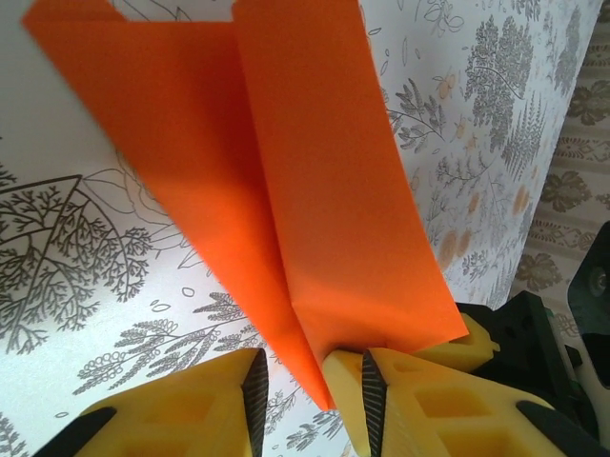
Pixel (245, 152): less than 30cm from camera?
Yes
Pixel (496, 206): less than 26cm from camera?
No
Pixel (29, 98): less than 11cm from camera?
Yes
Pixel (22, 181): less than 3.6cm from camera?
No
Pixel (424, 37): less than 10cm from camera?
No
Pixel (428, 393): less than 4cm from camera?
No
